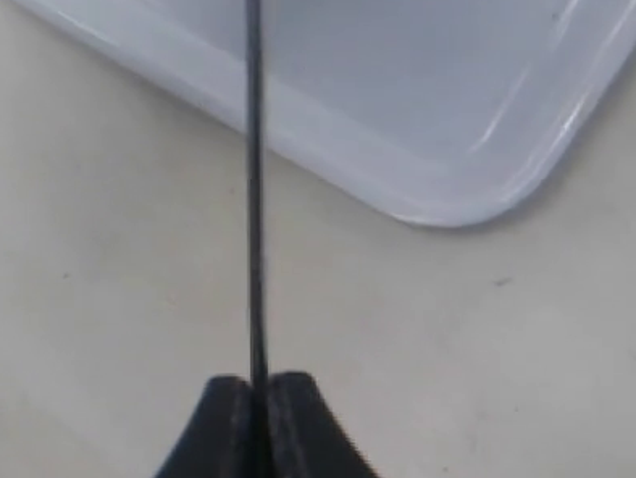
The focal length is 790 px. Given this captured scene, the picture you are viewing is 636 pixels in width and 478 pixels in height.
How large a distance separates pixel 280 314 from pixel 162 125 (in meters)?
0.065

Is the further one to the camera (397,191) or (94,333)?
(94,333)

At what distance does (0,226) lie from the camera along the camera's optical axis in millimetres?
239

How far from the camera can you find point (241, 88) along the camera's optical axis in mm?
222

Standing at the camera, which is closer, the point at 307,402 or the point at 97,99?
the point at 307,402

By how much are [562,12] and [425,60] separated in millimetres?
36

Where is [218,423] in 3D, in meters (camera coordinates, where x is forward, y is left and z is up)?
(0.100, 0.012, -0.023)

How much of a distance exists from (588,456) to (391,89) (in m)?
0.112

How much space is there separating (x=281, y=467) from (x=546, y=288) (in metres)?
0.147

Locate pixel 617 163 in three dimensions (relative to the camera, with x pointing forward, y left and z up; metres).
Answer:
(0.215, -0.078, 0.020)

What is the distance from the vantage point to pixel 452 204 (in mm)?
214

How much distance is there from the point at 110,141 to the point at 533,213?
12.2cm

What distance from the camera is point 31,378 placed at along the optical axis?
0.242 m

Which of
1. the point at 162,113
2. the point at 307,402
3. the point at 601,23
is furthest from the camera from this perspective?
the point at 162,113

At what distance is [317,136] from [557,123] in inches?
2.44

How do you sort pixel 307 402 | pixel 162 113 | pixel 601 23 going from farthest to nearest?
pixel 162 113 → pixel 601 23 → pixel 307 402

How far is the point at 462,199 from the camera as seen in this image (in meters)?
0.214

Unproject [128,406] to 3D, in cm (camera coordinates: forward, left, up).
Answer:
(23.9, 5.8, -5.1)

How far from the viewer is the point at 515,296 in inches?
8.73

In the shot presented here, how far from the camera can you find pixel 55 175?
0.235 m

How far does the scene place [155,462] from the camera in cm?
23.9

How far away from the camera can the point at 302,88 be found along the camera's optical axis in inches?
8.73
